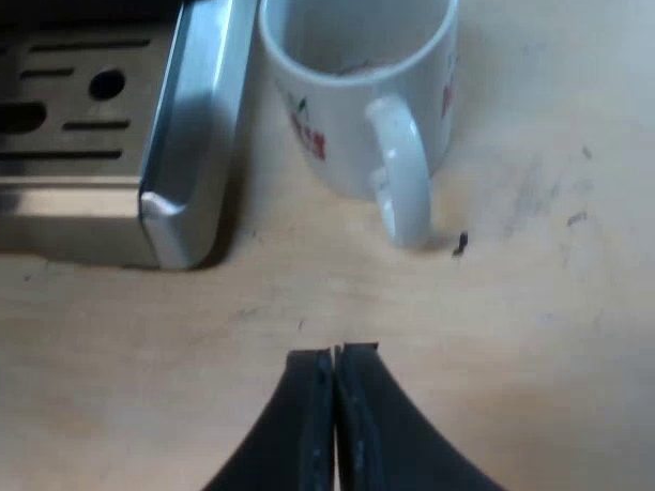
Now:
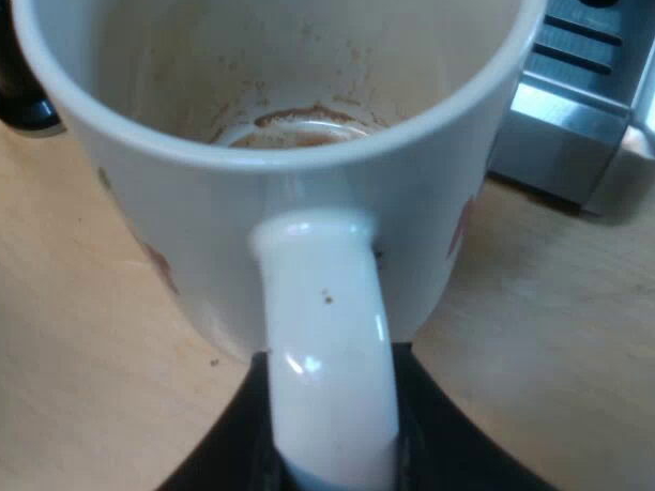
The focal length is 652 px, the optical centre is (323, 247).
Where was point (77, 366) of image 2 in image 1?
out of view
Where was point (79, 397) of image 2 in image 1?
out of view
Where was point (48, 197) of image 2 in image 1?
out of view
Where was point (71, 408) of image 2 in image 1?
out of view
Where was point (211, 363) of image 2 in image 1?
out of view
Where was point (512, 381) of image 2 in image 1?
[146, 435]
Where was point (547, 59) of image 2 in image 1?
[69, 160]
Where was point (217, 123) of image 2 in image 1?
out of view
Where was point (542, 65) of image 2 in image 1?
[65, 167]
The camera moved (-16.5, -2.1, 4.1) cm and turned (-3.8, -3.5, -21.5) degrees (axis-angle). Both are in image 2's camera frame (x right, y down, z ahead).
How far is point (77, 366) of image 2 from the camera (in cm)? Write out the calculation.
Same point in image 1: out of view, so can't triangulate
Depth by eye: about 28.4 cm
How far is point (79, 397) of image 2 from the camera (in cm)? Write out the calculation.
Same point in image 1: out of view, so can't triangulate
Depth by eye: about 27.9 cm
